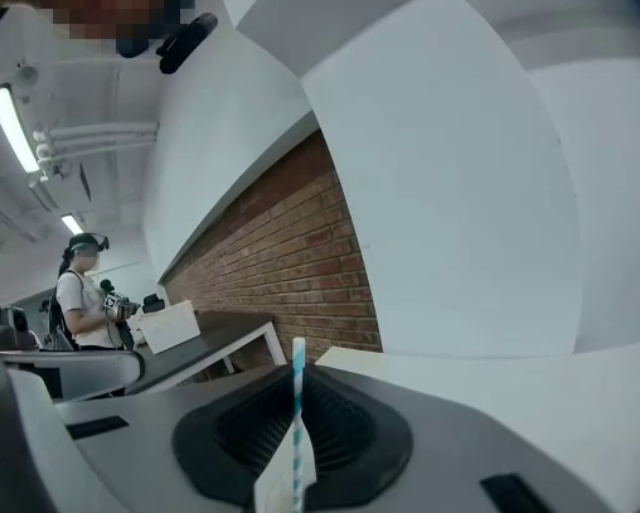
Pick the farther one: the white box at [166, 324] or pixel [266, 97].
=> the white box at [166, 324]
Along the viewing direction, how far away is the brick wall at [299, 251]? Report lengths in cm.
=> 77.9 cm
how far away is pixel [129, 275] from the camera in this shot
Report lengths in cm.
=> 319.6 cm
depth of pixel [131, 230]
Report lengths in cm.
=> 331.6 cm
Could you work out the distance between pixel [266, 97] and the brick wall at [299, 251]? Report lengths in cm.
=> 58.1 cm
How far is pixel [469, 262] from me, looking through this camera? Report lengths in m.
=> 0.285 m
